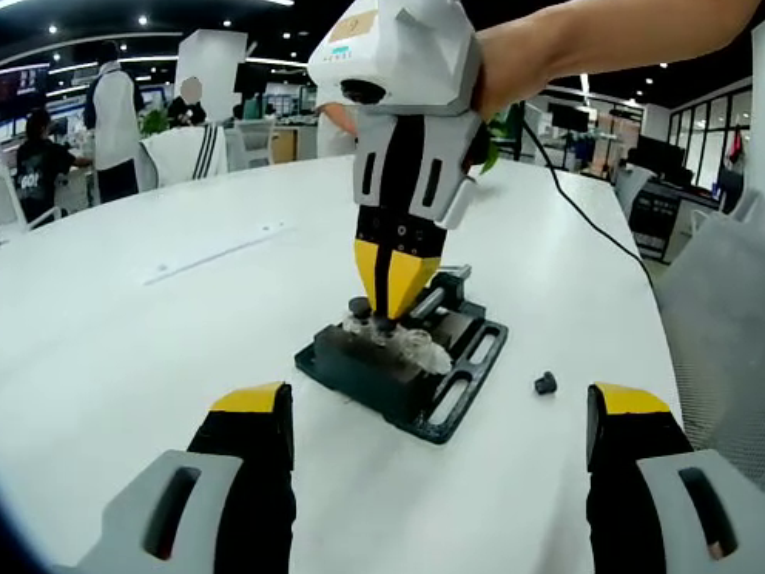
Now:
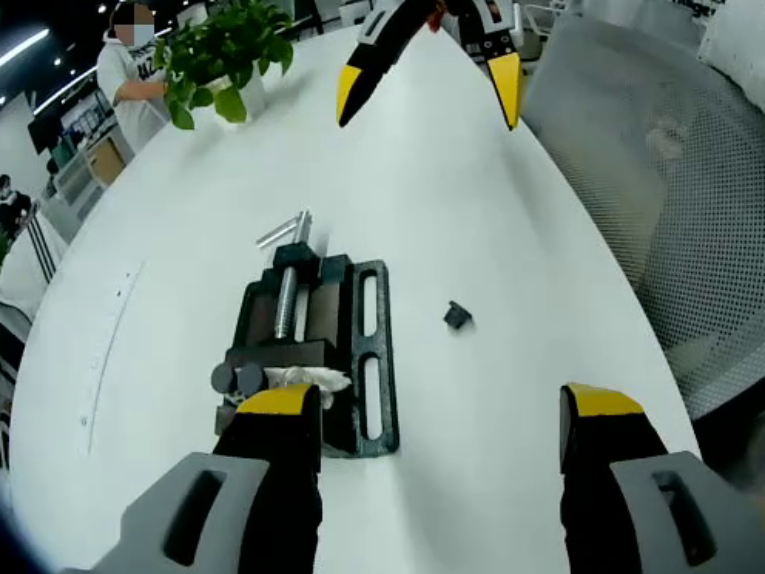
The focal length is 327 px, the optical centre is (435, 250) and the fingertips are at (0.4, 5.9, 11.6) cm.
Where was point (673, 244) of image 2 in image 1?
[736, 419]
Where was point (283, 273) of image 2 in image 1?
[435, 289]
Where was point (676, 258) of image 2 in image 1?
[734, 429]
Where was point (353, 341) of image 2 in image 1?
[460, 359]
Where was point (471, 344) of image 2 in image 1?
[547, 410]
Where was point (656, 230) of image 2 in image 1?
[728, 410]
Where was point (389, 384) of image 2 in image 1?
[469, 397]
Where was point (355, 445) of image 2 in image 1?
[414, 419]
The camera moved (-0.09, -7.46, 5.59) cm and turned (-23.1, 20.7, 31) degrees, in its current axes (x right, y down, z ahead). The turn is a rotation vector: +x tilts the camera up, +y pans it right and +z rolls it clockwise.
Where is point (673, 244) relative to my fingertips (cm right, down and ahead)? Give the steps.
Same point in image 1: (736, 419)
Lens distortion: too large to triangulate
Estimated depth ≈ 21.1 cm
Right of the camera ≈ 19.0 cm
Down from the camera ≈ -0.5 cm
From the fingertips = (right, down, depth) − fingertips = (19.0, -0.5, 21.1) − (0.4, 5.9, 11.6) = (18.6, -6.4, 9.5) cm
Would the fingertips close on that exact spot? no
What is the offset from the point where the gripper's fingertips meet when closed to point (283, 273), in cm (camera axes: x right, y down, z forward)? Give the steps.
Same point in image 1: (435, 289)
Lens distortion: small
Corrected for the turn = (435, 289) rotated by (23.1, -20.7, -31) degrees = (299, 186)
Parallax in y = 186 − 273 = -87 px
Pixels from centre = 186 − 250 = -64 px
Depth = (focal length × move down − pixels from centre × move ahead) ÷ parallax = (327 × (-7.46) − (-64) × 5.59) ÷ (-87) = (-2439.42 − (-357.76)) ÷ (-87) = -2081.66 ÷ (-87) = 23.9 cm
Right of the camera ≈ -12.1 cm
Down from the camera ≈ 1.9 cm
From the fingertips = (right, down, depth) − fingertips = (-12.1, 1.9, 23.9) − (0.4, 5.9, 11.6) = (-12.5, -4.0, 12.3) cm
Would the fingertips close on that exact spot? no
